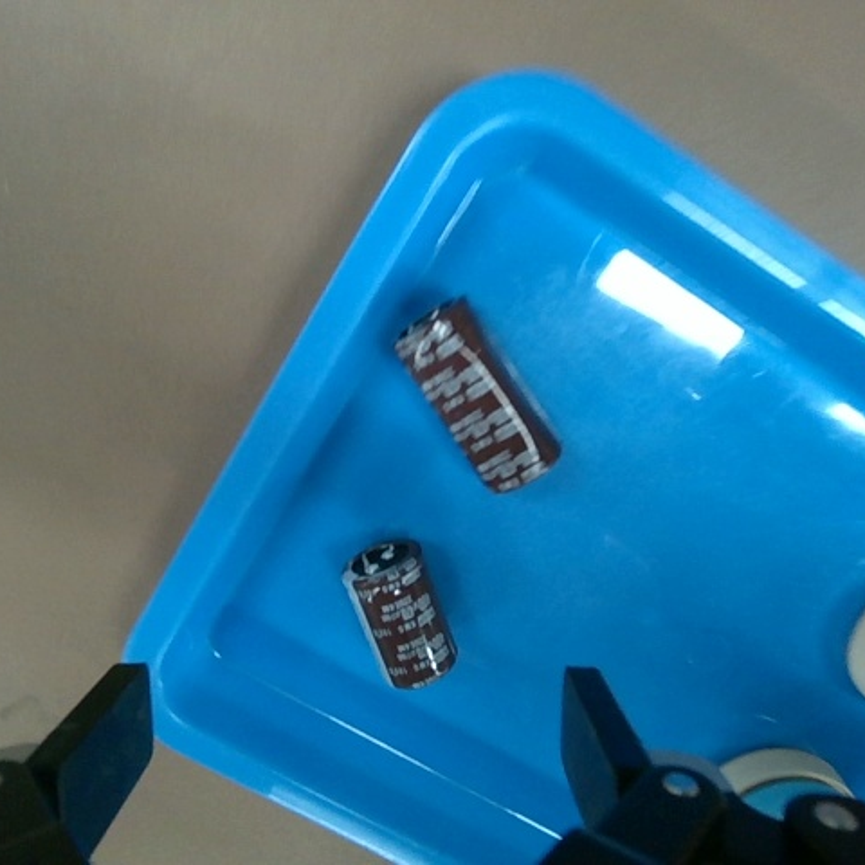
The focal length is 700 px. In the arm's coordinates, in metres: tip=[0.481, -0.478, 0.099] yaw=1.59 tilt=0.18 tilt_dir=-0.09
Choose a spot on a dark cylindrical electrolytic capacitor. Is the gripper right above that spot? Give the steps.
Dark cylindrical electrolytic capacitor: at (388, 581)
Going straight down, the gripper lands at: (375, 553)
Gap right in the picture ~ 0.005 m
Gap up in the picture ~ -0.006 m
Picture right, in the arm's axes = (cos(yaw), sin(yaw)) = (cos(1.59), sin(1.59)) = (-0.019, 1.000)
Picture up, in the arm's axes = (-sin(yaw), cos(yaw)) = (-1.000, -0.019)
Move = gap right * picture right + gap up * picture up = 0.005 * (-0.019, 1.000) + (-0.006) * (-1.000, -0.019) = (0.006, 0.005) m
Goal = tip + move = (0.481, -0.478) + (0.006, 0.005) = (0.487, -0.473) m
Distance to move = sqrt(0.006**2 + 0.005**2) = 0.008 m
Lined up (within 0.02 m)? 0.008 < 0.02, so yes
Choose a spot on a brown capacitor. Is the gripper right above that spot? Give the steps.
Brown capacitor: at (469, 386)
Going straight down, the gripper lands at: (375, 553)
Gap right in the picture ~ 0.032 m
Gap up in the picture ~ 0.061 m
Picture right, in the arm's axes = (cos(yaw), sin(yaw)) = (cos(1.59), sin(1.59)) = (-0.019, 1.000)
Picture up, in the arm's axes = (-sin(yaw), cos(yaw)) = (-1.000, -0.019)
Move = gap right * picture right + gap up * picture up = 0.032 * (-0.019, 1.000) + 0.061 * (-1.000, -0.019) = (-0.062, 0.031) m
Goal = tip + move = (0.481, -0.478) + (-0.062, 0.031) = (0.419, -0.447) m
Distance to move = sqrt((-0.062)**2 + 0.031**2) = 0.069 m
Lined up (within 0.02 m)? 0.069 >= 0.02, so no
